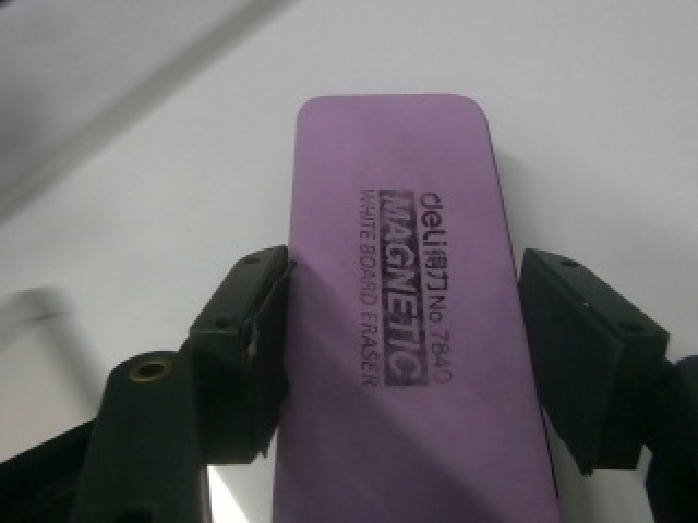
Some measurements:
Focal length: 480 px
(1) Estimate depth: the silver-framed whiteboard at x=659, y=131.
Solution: 140 mm
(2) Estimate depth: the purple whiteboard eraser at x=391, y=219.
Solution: 94 mm
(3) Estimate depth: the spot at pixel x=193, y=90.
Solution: 199 mm
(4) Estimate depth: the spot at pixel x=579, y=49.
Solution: 162 mm
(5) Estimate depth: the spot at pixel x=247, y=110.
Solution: 186 mm
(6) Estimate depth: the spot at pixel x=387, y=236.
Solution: 92 mm
